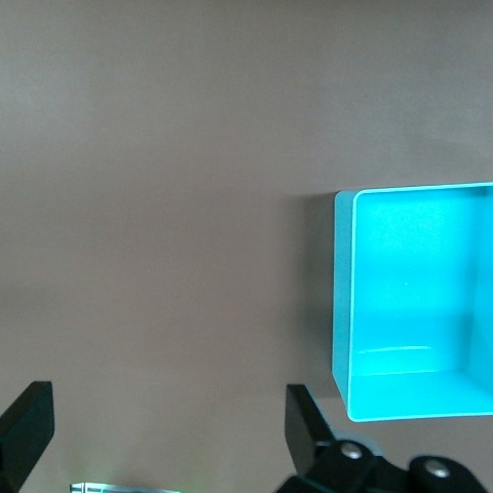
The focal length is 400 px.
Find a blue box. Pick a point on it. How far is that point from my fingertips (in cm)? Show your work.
Where the fingertips would meet: pixel (173, 392), depth ≈ 16.4 cm
Blue box: pixel (428, 339), depth ≈ 63.0 cm
Forward = object depth − fingertip depth = 63.0 − 16.4 = 46.6 cm
Right of the fingertips ≈ 37.7 cm
Down from the fingertips ≈ 8.6 cm
Distance = √(forward² + right² + down²) = √(46.6² + 37.7² + 8.6²) = 60.6 cm
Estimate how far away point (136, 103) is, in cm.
55.2
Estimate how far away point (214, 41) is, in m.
0.533
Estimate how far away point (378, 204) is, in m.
0.580
